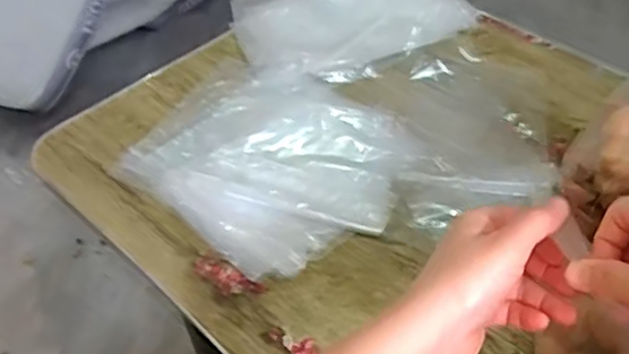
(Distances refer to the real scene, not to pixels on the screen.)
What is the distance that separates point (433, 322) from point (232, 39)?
54.1cm

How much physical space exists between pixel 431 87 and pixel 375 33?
102 mm

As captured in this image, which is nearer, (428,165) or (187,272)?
(187,272)

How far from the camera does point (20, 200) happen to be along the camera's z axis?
1.66m

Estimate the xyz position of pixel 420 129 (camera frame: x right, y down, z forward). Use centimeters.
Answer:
(11.4, -5.1, 72.0)

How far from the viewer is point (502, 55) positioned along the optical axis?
32.05 inches

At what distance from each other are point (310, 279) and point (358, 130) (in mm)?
191

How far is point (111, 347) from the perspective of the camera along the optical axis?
1427mm

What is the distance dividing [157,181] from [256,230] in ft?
0.39

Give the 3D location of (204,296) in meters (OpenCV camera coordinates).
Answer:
(-0.096, 0.105, 0.605)

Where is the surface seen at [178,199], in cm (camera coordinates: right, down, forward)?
(-12.8, 2.1, 65.4)

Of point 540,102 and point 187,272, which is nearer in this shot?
point 187,272

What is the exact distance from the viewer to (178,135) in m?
0.72

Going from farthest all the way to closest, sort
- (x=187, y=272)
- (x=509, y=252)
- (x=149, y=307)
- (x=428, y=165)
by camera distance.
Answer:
(x=149, y=307) → (x=428, y=165) → (x=187, y=272) → (x=509, y=252)

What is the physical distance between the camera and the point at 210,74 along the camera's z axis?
31.39 inches

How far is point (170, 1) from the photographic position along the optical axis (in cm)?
206.6

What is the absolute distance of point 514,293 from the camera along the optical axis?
17.06 inches

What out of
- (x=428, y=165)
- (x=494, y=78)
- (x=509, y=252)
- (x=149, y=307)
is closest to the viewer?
(x=509, y=252)

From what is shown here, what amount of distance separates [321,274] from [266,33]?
1.156 ft

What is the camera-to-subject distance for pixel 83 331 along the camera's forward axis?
4.681ft

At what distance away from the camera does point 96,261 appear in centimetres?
156.8

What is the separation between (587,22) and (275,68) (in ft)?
5.08

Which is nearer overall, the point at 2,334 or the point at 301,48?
the point at 301,48
